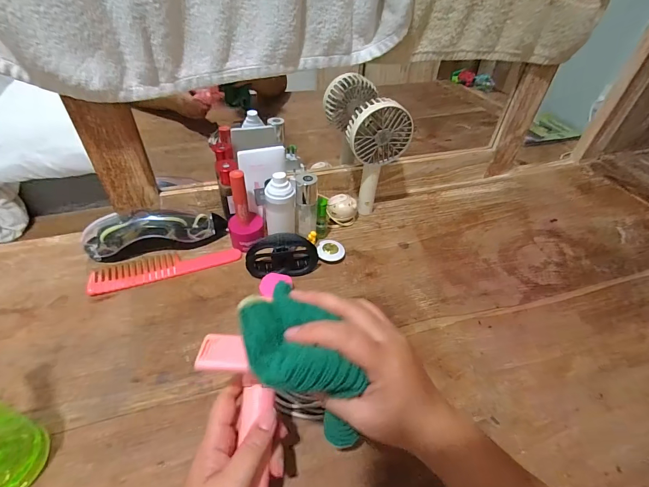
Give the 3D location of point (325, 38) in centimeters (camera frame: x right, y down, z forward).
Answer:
(0.2, -24.6, 39.9)

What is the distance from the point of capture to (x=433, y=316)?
1.458ft

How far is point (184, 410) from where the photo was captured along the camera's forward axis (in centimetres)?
34.6

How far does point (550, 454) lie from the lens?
32.7 centimetres

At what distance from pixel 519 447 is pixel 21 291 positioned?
61.9 cm

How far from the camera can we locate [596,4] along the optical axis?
0.49 metres

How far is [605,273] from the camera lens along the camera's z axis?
0.53 metres

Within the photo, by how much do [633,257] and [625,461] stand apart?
344 millimetres

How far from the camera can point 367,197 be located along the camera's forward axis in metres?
0.56

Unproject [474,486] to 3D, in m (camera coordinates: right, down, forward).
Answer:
(0.107, 0.173, 0.237)

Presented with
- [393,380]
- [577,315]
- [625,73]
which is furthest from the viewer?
[625,73]

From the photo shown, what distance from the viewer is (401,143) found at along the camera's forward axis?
20.08 inches

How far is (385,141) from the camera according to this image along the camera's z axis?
1.615 ft

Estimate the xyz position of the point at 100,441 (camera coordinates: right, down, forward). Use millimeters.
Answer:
(-214, 190, 318)

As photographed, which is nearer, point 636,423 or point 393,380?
point 393,380

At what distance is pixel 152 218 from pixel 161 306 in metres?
0.14

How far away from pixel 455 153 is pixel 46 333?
27.29 inches

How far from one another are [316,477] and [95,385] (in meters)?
0.25

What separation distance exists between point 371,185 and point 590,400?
0.39 m

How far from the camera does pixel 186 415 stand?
1.122 feet

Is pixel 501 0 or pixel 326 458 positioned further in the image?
pixel 501 0

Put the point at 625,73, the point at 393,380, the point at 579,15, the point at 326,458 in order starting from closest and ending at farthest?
the point at 393,380 → the point at 326,458 → the point at 579,15 → the point at 625,73

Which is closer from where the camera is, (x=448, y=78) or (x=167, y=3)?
(x=167, y=3)
